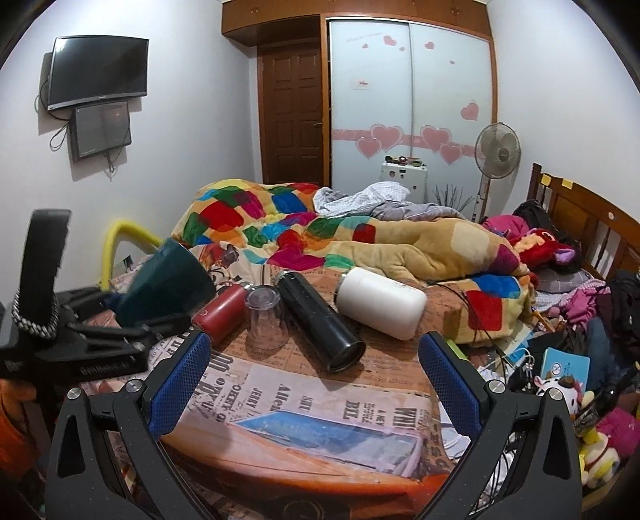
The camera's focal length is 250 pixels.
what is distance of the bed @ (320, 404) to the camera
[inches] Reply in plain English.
Relative to the camera, the bed @ (320, 404) sits at a depth of 11.3 in.

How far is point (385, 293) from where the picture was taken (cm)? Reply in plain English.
The camera sees point (385, 293) at a depth of 34.9 cm.

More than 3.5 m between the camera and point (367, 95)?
no

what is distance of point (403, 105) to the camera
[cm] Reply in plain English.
Point (403, 105) sits 165.9 cm from the camera.

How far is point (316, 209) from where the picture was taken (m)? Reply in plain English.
From the lens, point (316, 209) is about 1.091 m away.

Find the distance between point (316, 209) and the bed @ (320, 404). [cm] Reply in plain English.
The distance separating point (316, 209) and the bed @ (320, 404) is roughly 91.2 cm.

